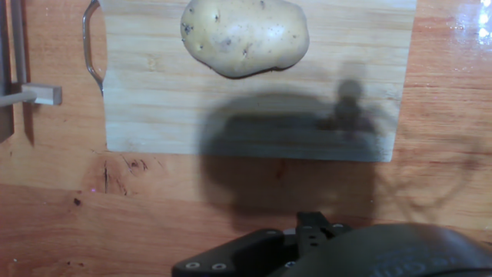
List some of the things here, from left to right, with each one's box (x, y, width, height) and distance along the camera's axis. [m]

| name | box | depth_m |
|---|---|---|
| wooden cutting board | [101, 0, 316, 162] | 0.392 |
| potato | [181, 0, 128, 78] | 0.314 |

